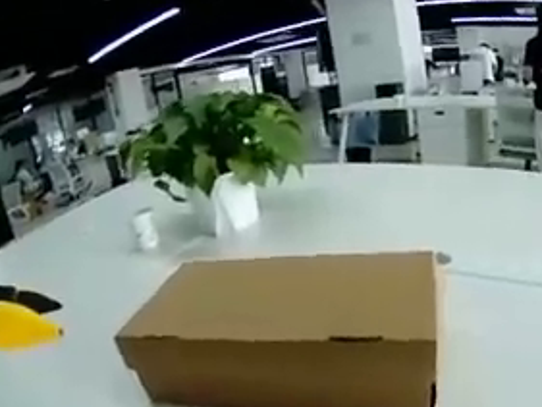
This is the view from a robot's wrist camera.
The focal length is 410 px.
[request] Estimate the distance between the camera and the potted plant seen at column 216, row 159. [centimetres] Digits only.
[reply] 76.4
[request] Depth of the small white cup seen at column 141, row 230 from the viewer, in centimetres? Digits only.
[reply] 86.7
[request] What's the spatial distance between the surface at column 105, row 328 and the surface at column 344, row 396, in centimetres? Digits only.
[reply] 41.5
[request] Straight-line distance, the small white cup seen at column 141, row 230 to the potted plant seen at column 216, row 159, in centimetres? Digits only.
[reply] 25.1
[request] What's the distance to the surface at column 201, row 336 from the camera position, in centimetres? Digits only.
[reply] 32.9
